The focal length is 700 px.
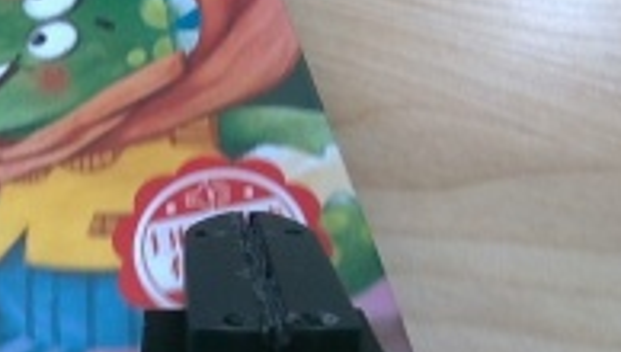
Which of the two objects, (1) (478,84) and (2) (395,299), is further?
(1) (478,84)

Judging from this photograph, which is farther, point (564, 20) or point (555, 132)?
point (564, 20)

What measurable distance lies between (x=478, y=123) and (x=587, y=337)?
0.180ft

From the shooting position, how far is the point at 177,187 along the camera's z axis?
0.148m

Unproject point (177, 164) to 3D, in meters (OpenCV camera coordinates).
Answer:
(-0.030, -0.002, 0.153)

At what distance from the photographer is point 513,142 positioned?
0.171 metres

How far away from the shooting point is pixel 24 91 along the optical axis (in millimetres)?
163

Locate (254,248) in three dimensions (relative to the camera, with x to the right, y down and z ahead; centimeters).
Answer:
(-0.8, 1.0, 9.6)

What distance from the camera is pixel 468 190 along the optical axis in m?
0.163

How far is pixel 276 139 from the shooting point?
15.8 centimetres

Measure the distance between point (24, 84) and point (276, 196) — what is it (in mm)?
71

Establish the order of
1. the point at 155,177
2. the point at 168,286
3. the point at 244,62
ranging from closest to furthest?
the point at 168,286, the point at 155,177, the point at 244,62

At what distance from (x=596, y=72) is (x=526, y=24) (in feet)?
0.070

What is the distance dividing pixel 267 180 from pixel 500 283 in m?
0.052

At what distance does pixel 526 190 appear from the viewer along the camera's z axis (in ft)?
0.536

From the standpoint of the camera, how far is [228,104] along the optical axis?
16.4 cm

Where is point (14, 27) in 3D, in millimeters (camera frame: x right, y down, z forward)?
(-76, -39, 172)

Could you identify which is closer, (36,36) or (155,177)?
(155,177)

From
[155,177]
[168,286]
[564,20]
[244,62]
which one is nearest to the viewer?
[168,286]

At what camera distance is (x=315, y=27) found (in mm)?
192

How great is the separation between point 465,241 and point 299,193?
0.124ft

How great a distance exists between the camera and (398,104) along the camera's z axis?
0.177m
